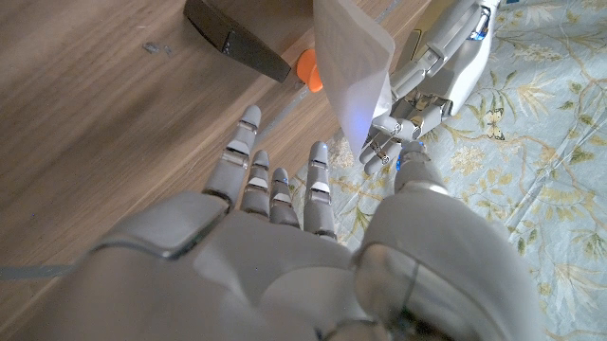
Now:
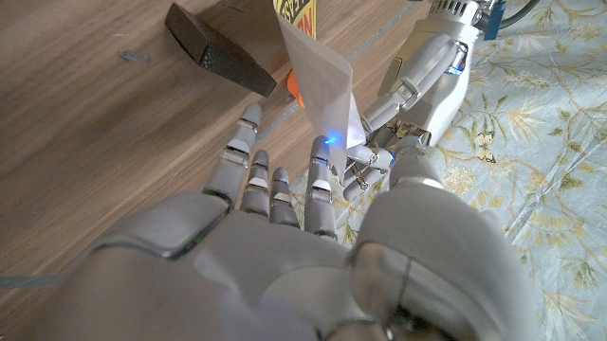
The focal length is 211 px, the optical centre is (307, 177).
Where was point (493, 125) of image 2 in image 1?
[502, 102]
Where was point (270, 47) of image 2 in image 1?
[281, 33]
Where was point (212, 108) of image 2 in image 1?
[227, 97]
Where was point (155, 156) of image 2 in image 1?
[175, 147]
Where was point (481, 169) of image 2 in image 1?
[490, 147]
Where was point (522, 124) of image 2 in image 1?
[531, 99]
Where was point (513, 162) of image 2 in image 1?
[522, 138]
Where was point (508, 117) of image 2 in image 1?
[518, 93]
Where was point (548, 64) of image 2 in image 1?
[559, 36]
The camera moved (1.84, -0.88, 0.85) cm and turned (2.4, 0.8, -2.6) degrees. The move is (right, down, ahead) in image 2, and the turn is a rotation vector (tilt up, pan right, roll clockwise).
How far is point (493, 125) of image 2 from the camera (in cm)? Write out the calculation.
Match in image 1: (502, 102)
Lens distortion: small
With the camera's turn undone = (502, 102) rotated by (-2.4, -0.8, 2.6) degrees = (497, 121)
Shift in x = 497 − 493 = 4 px, too small to triangulate
Depth by eye ≈ 57.4 cm
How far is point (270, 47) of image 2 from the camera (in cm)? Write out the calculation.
Match in image 1: (281, 33)
Lens distortion: small, but non-square pixels can throw off triangulation
Depth by eye ≈ 28.9 cm
